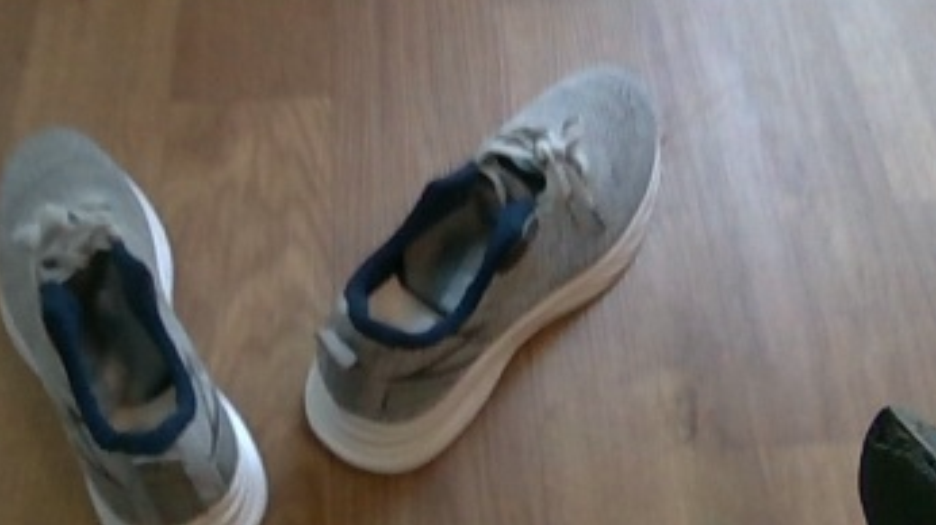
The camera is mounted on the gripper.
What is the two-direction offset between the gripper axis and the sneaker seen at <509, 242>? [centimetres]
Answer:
right 7.5 and down 20.0
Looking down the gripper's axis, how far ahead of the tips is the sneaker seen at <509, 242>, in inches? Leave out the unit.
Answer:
13.6
